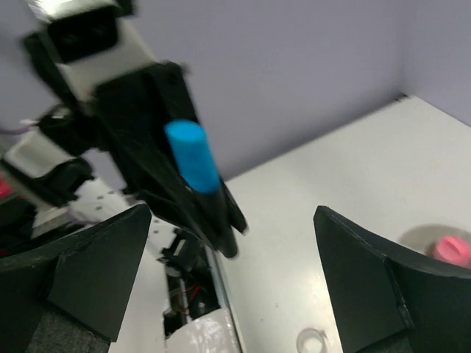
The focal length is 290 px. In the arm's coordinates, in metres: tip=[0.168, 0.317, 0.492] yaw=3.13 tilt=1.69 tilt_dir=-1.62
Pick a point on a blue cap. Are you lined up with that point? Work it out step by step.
Blue cap: pixel (187, 136)
Going straight down, the gripper lands: below the image
Error right in the image ≈ -0.010 m
Error up in the image ≈ 0.022 m
Image right, in the arm's axes = (cos(yaw), sin(yaw)) = (cos(3.13), sin(3.13)) = (-1.000, 0.012)
Image up, in the arm's axes = (-sin(yaw), cos(yaw)) = (-0.012, -1.000)
Move = error right × image right + error up × image up = -0.010 × (-1.000, 0.012) + 0.022 × (-0.012, -1.000) = (0.010, -0.022) m
Goal = tip + move = (0.168, 0.317) + (0.010, -0.022) = (0.178, 0.295) m
Distance to move = √(0.010² + (-0.022)²) = 0.024 m
Lined up (within 0.02 m)? 0.024 ≥ 0.02, so no
